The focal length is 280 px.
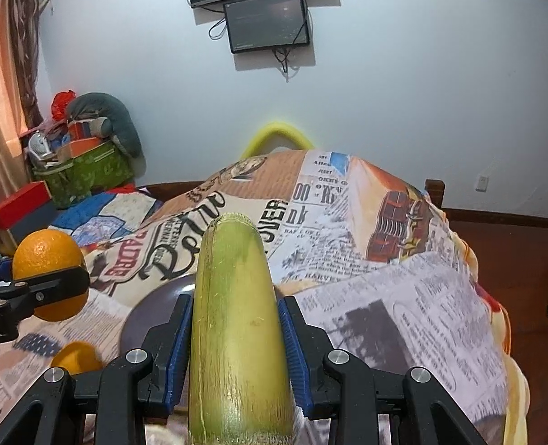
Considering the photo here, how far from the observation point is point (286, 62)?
1257 millimetres

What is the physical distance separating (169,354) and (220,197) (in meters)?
0.52

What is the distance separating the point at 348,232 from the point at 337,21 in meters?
1.21

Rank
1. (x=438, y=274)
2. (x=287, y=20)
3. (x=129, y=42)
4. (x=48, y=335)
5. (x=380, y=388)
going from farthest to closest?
(x=129, y=42) → (x=287, y=20) → (x=438, y=274) → (x=48, y=335) → (x=380, y=388)

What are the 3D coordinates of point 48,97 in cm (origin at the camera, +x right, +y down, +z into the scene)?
(-170.2, -102.7, 148.4)

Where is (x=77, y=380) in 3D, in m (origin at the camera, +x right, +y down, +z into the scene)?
(-0.057, 0.047, 0.058)

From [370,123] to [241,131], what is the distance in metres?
0.70

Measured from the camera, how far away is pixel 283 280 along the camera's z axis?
36.8 centimetres

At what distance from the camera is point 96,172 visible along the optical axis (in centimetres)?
137.8

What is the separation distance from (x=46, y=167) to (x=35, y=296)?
1774mm

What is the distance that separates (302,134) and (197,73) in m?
0.67

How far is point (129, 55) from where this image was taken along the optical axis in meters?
1.32

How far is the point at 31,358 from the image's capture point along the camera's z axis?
217 millimetres

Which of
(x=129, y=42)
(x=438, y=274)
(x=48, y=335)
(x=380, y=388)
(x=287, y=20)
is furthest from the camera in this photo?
(x=129, y=42)

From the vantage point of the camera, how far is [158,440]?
159mm

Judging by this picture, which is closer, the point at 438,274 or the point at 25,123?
the point at 438,274

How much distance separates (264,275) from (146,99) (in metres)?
1.73

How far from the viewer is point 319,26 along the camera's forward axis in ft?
3.70

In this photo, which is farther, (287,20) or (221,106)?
(221,106)

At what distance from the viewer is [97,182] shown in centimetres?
139.7

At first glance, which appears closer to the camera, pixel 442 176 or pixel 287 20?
pixel 287 20

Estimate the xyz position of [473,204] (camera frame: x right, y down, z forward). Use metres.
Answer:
(1.261, -0.127, 1.426)

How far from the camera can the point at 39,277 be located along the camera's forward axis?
0.12 m
